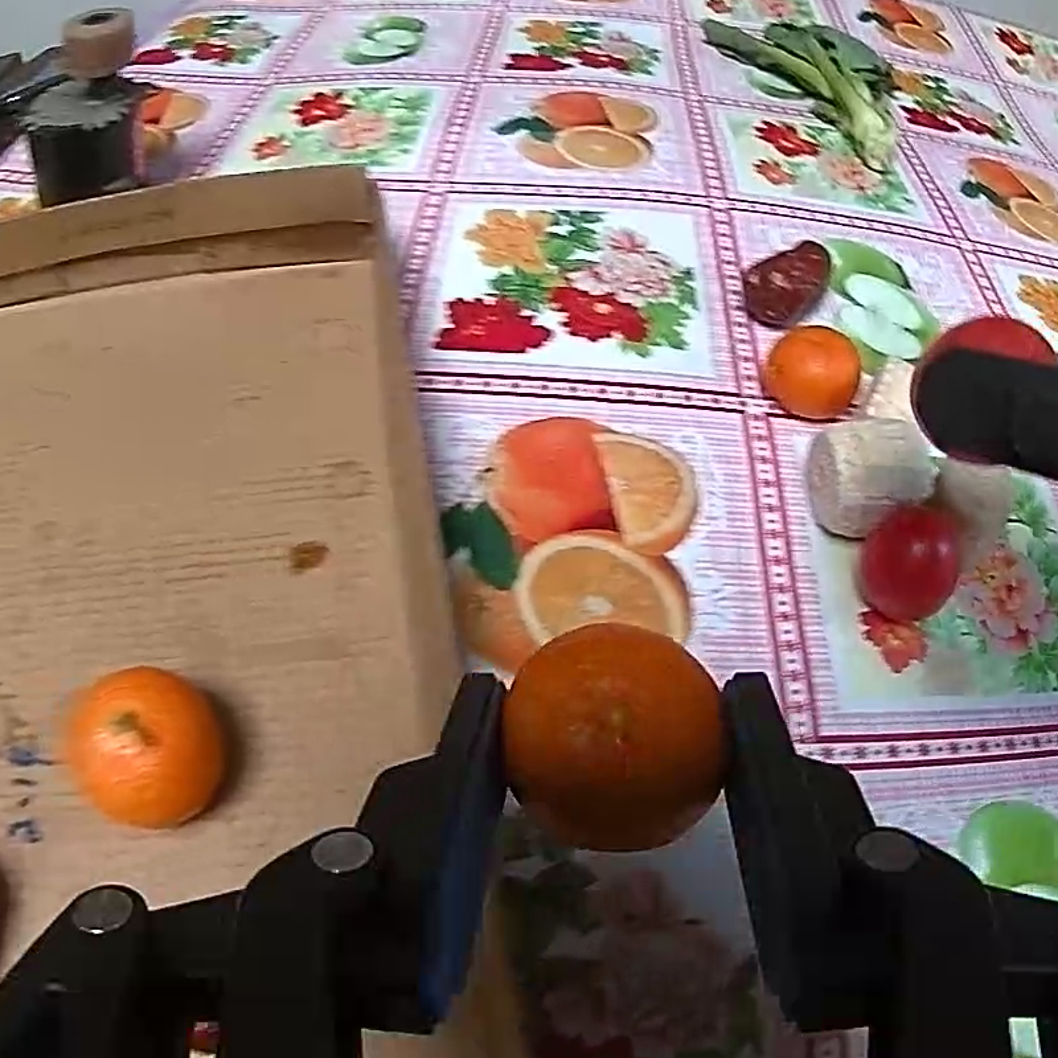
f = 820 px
Explaining to a person looking back at the camera: is the red tomato at (913,554) on their left or right relative to the orange at (611,716)?
a: right b: left
Answer: b
If a sheet were pulled sideways across the picture so it covered the red tomato at (913,554) before the orange at (611,716), which side would it come from, right or left?
a: left b: right
Answer: b
Moving straight at a fixed speed, which of the orange at (611,716) or the red tomato at (913,554) would take the camera fewer seconds to touch?
a: the red tomato b: the orange
Answer: b
